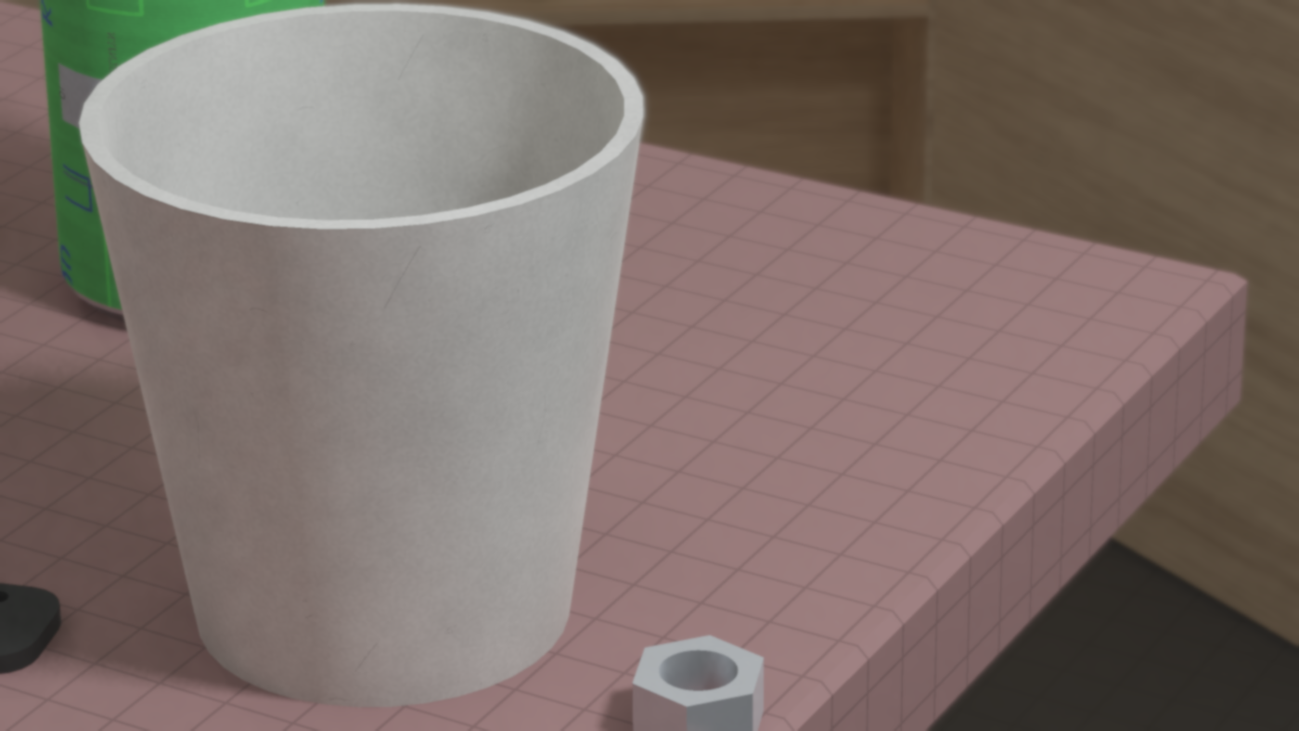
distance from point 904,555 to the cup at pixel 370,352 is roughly 12.4 cm
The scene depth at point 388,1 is 254.0 cm.
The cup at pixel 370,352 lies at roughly 65.2 cm from the camera.
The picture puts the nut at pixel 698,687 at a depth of 69.1 cm.
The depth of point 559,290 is 66.3 cm.
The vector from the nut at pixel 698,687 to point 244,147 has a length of 11.9 cm.
